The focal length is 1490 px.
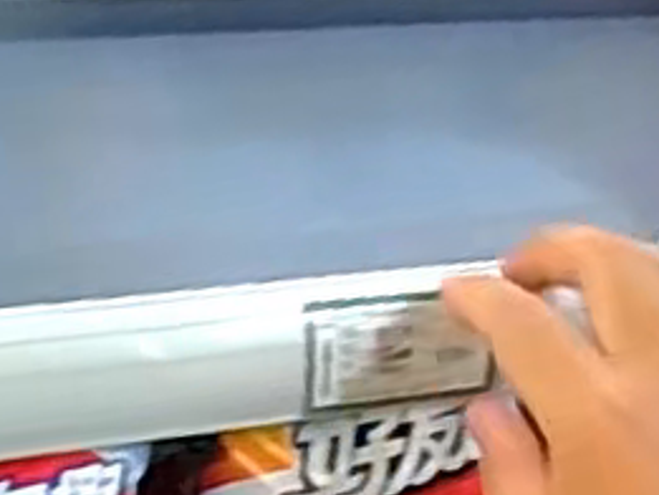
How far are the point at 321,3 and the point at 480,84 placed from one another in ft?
0.329

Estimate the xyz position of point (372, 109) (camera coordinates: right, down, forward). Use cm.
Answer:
(2.4, -7.8, 84.6)

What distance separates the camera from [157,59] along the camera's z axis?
83.7 cm

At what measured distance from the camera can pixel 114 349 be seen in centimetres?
44.3

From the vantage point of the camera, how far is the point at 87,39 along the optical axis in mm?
824

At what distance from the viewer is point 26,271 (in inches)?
34.65

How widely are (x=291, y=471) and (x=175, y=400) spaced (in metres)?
0.048

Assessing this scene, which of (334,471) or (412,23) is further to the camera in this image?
(412,23)

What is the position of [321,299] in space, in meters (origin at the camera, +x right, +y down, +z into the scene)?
(-0.002, 0.015, 0.449)

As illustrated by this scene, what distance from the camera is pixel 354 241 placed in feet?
2.882

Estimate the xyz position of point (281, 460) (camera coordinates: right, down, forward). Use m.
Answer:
(-0.015, 0.066, 0.472)

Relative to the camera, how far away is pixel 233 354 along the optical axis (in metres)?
0.448

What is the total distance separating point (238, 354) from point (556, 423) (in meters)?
0.102

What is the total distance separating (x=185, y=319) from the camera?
1.462 feet

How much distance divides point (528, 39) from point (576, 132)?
60mm

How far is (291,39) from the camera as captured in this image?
0.828 m

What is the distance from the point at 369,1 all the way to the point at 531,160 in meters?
0.128

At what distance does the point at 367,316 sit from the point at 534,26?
0.409 m

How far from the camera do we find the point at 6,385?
43.7 cm

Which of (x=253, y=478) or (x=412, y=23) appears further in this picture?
(x=412, y=23)
